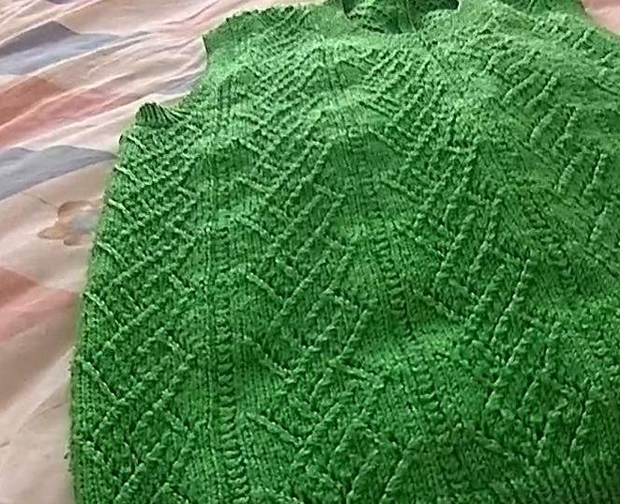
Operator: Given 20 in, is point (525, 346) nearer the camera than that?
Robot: yes
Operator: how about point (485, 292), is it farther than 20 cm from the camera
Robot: yes
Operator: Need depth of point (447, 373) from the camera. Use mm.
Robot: 249 mm
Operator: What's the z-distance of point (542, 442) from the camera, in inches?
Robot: 8.8 in
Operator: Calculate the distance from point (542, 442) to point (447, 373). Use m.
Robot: 0.044 m
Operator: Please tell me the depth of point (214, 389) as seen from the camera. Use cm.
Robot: 27.0 cm
